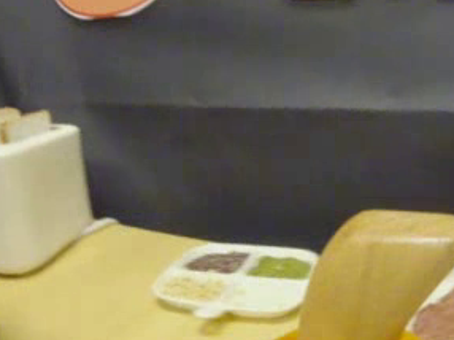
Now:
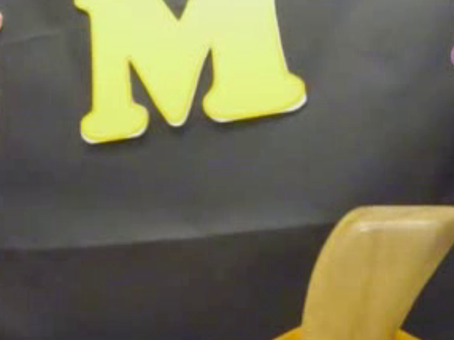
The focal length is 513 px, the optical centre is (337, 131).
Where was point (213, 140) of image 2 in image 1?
[432, 12]
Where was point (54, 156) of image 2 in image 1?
[243, 9]
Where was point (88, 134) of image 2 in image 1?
out of view
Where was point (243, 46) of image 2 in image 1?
out of view
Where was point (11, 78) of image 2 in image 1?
out of view
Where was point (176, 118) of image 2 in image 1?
out of view
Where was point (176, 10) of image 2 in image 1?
out of view
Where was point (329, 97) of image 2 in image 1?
out of view
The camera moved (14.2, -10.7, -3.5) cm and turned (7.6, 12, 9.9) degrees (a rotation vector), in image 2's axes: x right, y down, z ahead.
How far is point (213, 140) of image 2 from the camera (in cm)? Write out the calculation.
Match in image 1: (432, 12)
Lens distortion: too large to triangulate
Depth by eye: about 70.5 cm
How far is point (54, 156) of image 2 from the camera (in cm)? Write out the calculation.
Match in image 1: (243, 9)
Lens distortion: too large to triangulate
Depth by eye: about 70.4 cm
